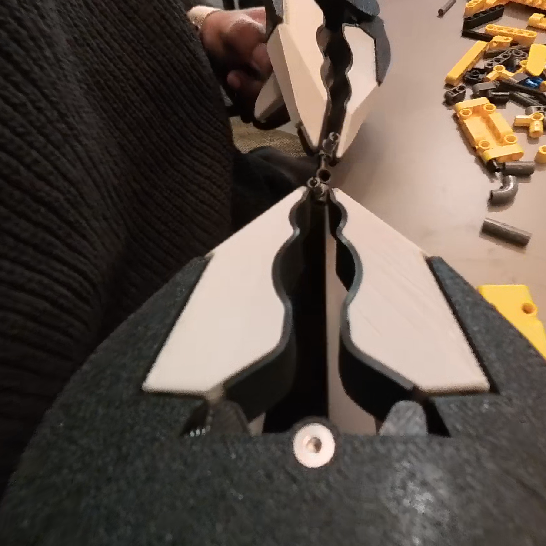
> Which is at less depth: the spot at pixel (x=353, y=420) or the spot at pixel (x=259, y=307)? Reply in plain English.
The spot at pixel (x=259, y=307) is closer.
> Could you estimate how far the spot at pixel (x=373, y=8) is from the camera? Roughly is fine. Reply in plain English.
It's about 8in away.
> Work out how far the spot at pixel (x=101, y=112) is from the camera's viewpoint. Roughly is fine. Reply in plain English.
6in, roughly.
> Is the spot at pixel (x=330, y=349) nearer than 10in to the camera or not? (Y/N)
Y
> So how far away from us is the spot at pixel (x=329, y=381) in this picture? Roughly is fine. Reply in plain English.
The spot at pixel (x=329, y=381) sits about 7in away.
